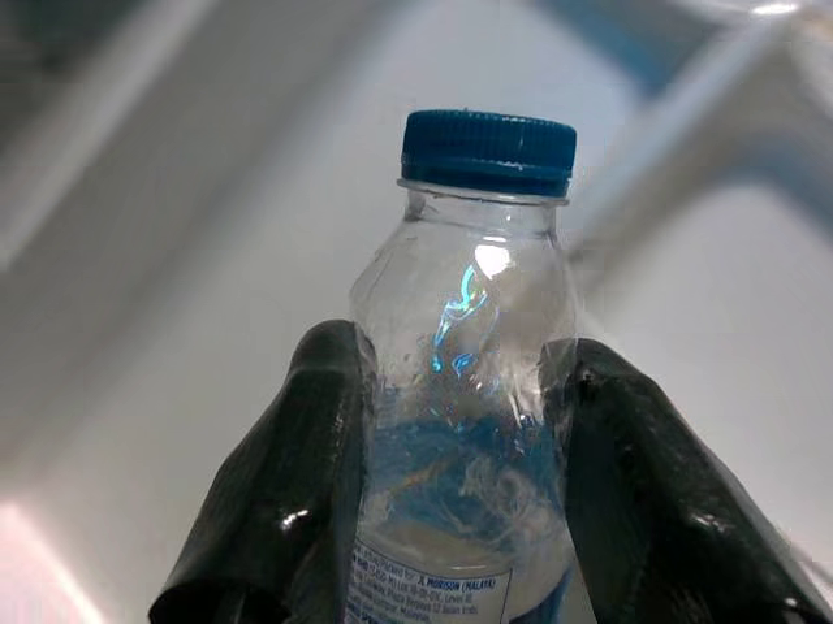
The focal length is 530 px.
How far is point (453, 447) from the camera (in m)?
0.08
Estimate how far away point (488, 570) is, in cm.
8.4
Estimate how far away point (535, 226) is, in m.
0.09
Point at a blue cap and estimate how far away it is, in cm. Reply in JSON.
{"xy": [486, 151], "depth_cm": 7.6}
